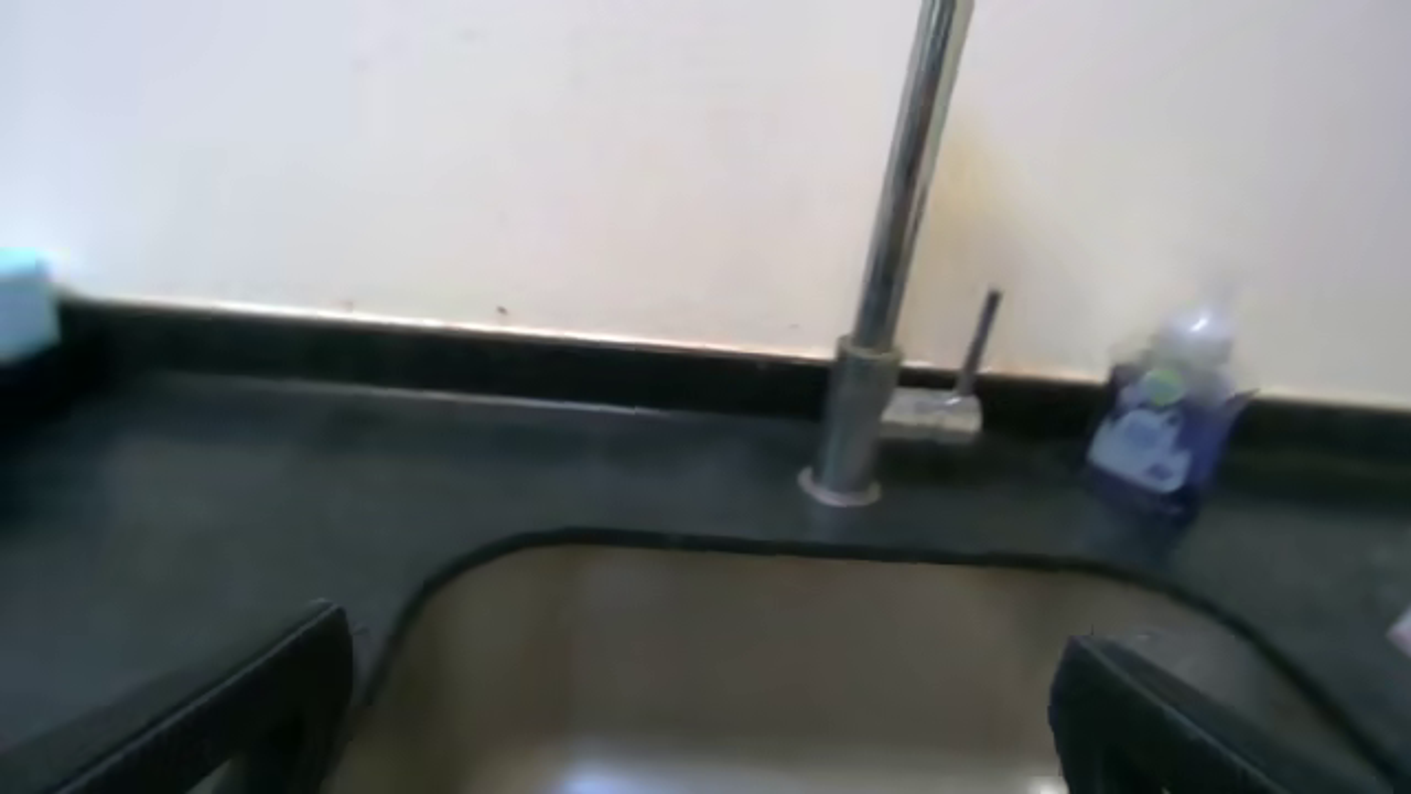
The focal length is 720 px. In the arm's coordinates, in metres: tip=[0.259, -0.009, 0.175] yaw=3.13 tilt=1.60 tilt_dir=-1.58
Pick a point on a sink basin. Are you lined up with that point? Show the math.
Sink basin: at (625, 671)
Going straight down, the gripper lands: below the image
Offset right in the image: about -0.030 m
Offset up in the image: about 0.227 m
Image right, in the arm's axes = (cos(yaw), sin(yaw)) = (cos(3.13), sin(3.13)) = (-1.000, 0.012)
Image up, in the arm's axes = (-sin(yaw), cos(yaw)) = (-0.012, -1.000)
Move = offset right * image right + offset up * image up = -0.030 * (-1.000, 0.012) + 0.227 * (-0.012, -1.000) = (0.027, -0.227) m
Target = tip + move = (0.259, -0.009) + (0.027, -0.227) = (0.286, -0.236) m
Distance to move = sqrt(0.027^2 + (-0.227)^2) = 0.229 m
Lined up (within 0.02 m)? 0.229 >= 0.02, so no
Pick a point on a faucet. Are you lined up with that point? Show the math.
Faucet: at (841, 484)
Going straight down, the gripper lands: below the image
Offset right in the image: about 0.090 m
Offset up in the image: about 0.292 m
Image right, in the arm's axes = (cos(yaw), sin(yaw)) = (cos(3.13), sin(3.13)) = (-1.000, 0.012)
Image up, in the arm's axes = (-sin(yaw), cos(yaw)) = (-0.012, -1.000)
Move = offset right * image right + offset up * image up = 0.090 * (-1.000, 0.012) + 0.292 * (-0.012, -1.000) = (-0.094, -0.291) m
Target = tip + move = (0.259, -0.009) + (-0.094, -0.291) = (0.165, -0.300) m
Distance to move = sqrt((-0.094)^2 + (-0.291)^2) = 0.306 m
Lined up (within 0.02 m)? 0.306 >= 0.02, so no
